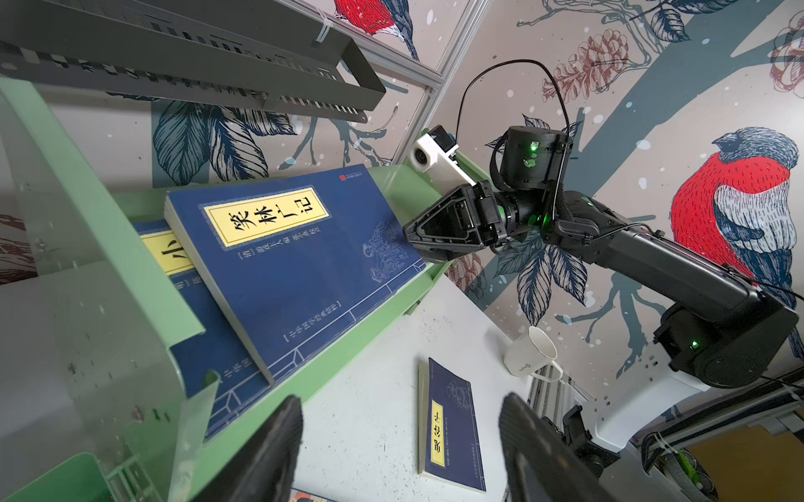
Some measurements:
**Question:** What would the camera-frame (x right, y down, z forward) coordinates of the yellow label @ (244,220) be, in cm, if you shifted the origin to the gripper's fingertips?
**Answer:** (-11.8, -6.8, 12.1)

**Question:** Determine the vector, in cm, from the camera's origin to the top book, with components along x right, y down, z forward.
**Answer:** (-8.4, 0.3, 23.0)

